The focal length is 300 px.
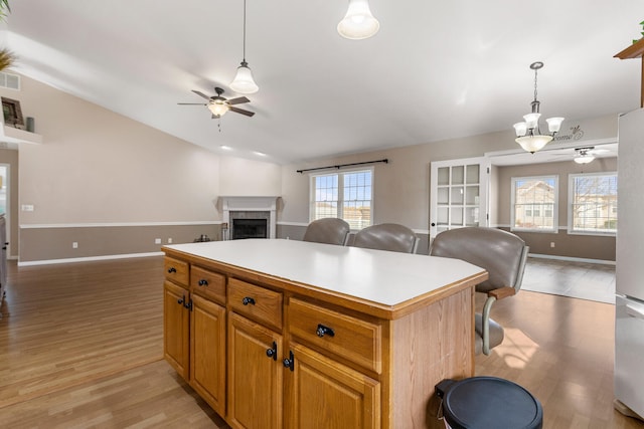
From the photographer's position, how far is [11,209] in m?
6.21

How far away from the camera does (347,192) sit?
22.7ft

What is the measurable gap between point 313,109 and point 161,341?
3689 millimetres

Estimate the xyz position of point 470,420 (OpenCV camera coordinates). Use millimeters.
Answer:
(395, 549, 794)

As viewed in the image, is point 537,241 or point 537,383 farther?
point 537,241

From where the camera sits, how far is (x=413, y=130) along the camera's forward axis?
4.99 meters

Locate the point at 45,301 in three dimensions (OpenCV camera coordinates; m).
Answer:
(-3.41, 1.08, 3.69)

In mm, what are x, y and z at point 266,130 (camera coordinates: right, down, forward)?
(-1107, -1676, 5918)

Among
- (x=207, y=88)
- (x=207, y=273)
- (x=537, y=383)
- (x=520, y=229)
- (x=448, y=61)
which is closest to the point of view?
(x=207, y=273)

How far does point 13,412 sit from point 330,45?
3725mm

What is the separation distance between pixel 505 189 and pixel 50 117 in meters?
10.8

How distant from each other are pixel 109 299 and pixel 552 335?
16.5ft

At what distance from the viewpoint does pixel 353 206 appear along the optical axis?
6812 millimetres

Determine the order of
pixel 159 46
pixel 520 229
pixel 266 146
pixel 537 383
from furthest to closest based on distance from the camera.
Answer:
pixel 520 229, pixel 266 146, pixel 159 46, pixel 537 383

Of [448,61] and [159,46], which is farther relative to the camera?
[159,46]

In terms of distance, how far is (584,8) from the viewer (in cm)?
232

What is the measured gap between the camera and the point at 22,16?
373 cm

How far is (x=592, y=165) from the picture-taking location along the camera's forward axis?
6973 millimetres

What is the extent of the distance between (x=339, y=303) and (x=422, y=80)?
339 cm

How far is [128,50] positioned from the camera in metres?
3.99

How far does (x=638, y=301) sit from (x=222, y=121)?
19.8 feet

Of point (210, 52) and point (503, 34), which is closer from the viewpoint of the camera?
point (503, 34)

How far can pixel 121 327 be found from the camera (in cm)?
296
